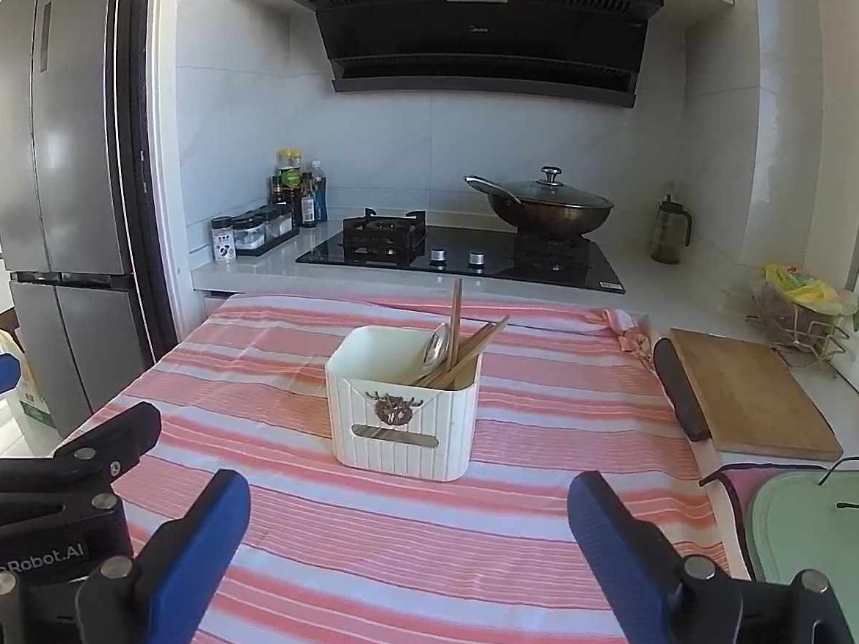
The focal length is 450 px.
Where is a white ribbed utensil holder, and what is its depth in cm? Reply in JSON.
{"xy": [392, 427], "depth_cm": 47.2}
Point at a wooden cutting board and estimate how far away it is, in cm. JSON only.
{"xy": [754, 403], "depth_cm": 47.4}
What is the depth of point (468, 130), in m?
1.247
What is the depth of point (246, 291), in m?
0.984
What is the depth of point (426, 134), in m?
1.282
